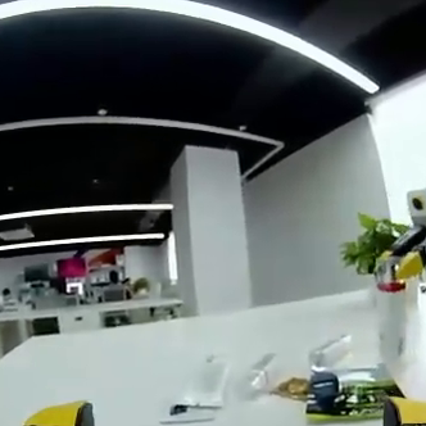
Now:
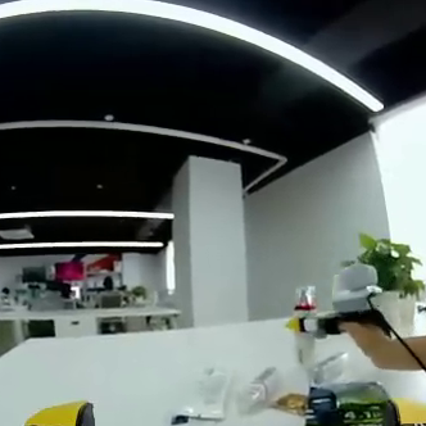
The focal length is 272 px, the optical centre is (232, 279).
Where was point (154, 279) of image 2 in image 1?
[157, 270]
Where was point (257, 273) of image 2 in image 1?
[259, 260]
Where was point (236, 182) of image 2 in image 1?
[234, 170]
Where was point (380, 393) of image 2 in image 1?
[383, 376]
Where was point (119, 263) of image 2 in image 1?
[122, 257]
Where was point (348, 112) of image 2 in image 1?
[343, 94]
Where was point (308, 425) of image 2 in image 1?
[310, 410]
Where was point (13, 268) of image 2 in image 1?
[15, 269]
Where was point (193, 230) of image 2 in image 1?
[192, 220]
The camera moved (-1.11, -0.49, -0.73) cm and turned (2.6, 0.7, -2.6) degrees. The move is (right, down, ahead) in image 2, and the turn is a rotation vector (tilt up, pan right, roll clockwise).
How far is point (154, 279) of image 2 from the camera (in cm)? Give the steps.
In image 1: (157, 270)
Lens distortion: small
Corrected for the turn = (157, 270) rotated by (-2.6, -0.7, 2.6) degrees = (154, 279)
Shift in x = 154 - 154 = 0 px, too small to triangulate
Depth by eye ~ 490.4 cm
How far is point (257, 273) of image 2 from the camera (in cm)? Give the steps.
In image 1: (259, 260)
Lens distortion: small
Corrected for the turn = (259, 260) rotated by (-2.6, -0.7, 2.6) degrees = (256, 274)
Shift in x = 256 - 257 = -1 px, too small to triangulate
Depth by eye ~ 386.2 cm
